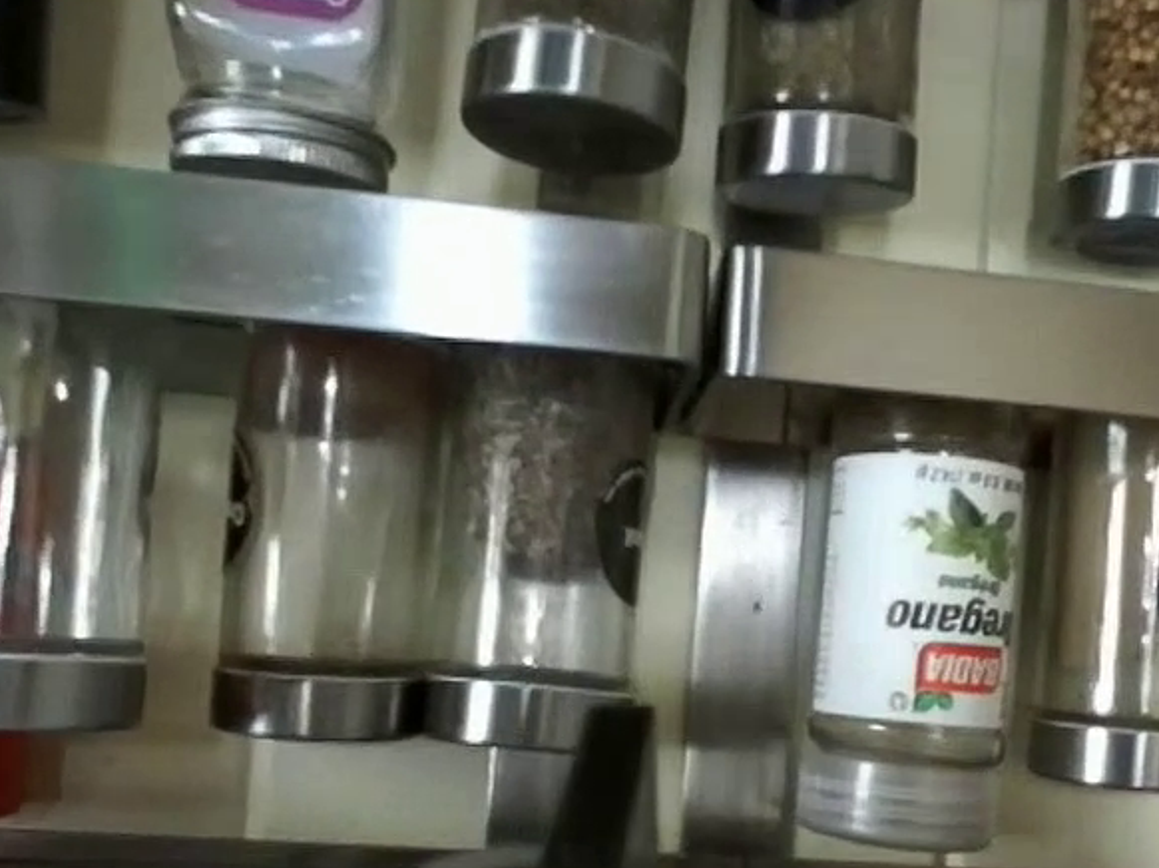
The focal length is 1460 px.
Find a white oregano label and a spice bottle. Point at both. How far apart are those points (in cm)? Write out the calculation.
White oregano label: pixel (925, 538), depth ≈ 31.0 cm
Spice bottle: pixel (819, 154), depth ≈ 30.9 cm
Offset across the image ≈ 8.4 cm
Depth offset = 31.0 - 30.9 = 0.1 cm
Total distance = sqrt(offset across the image^2 + depth offset^2) = sqrt(8.4^2 + 0.1^2) = 8.4 cm
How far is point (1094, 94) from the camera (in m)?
0.332
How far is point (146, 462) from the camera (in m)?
0.283
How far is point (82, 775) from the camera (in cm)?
32.8
